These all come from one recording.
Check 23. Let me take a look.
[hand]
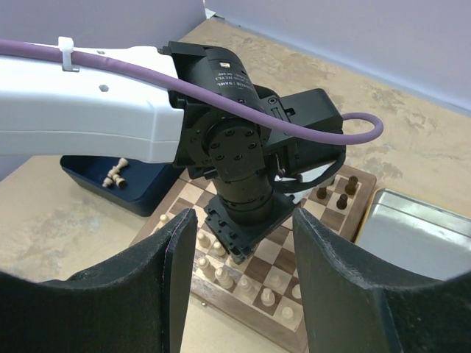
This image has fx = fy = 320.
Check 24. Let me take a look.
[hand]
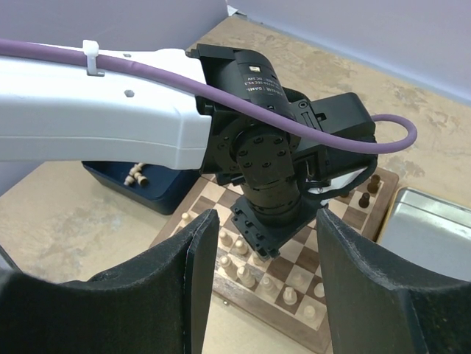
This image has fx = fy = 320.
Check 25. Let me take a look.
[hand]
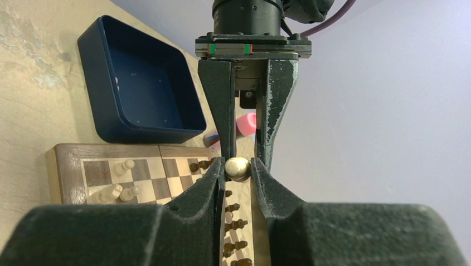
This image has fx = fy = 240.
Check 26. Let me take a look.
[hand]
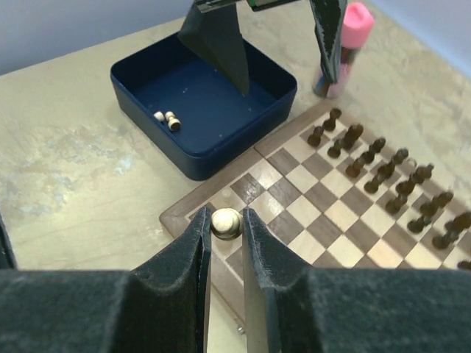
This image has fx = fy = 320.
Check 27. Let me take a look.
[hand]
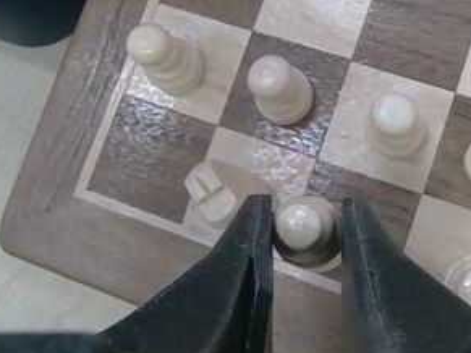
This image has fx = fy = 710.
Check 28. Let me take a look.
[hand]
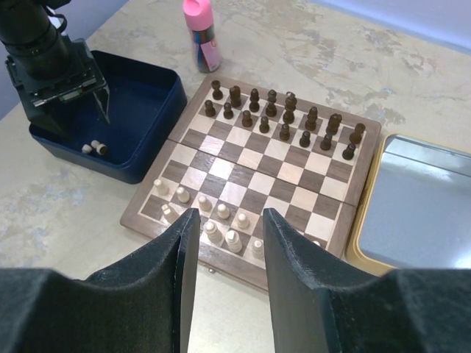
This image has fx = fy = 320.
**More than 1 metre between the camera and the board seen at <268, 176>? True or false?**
False

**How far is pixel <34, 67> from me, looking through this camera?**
0.372 metres

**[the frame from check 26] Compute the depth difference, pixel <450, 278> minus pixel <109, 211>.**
-0.335 metres

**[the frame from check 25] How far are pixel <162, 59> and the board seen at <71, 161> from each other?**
0.292 metres

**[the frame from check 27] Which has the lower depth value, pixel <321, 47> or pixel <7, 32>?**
Pixel <321, 47>

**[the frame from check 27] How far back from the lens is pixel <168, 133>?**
0.207 metres

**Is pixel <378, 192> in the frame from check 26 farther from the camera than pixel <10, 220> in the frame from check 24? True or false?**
False

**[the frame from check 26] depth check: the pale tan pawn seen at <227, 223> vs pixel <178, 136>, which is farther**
Pixel <178, 136>

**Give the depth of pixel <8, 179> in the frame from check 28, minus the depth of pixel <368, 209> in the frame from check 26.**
0.141 metres

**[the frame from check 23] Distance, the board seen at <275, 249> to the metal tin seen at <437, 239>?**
0.239 metres

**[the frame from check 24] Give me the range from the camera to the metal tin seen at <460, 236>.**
0.431 metres

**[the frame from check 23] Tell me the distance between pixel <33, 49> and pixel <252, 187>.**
0.179 metres

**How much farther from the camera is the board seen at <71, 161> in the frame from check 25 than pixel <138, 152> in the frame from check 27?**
0.062 metres

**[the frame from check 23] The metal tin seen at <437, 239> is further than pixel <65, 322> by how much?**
0.403 metres

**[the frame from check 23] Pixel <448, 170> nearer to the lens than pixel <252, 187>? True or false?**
False

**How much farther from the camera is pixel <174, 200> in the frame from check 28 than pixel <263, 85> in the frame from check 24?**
0.238 metres

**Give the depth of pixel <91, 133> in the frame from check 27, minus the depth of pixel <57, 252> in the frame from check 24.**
-0.339 metres

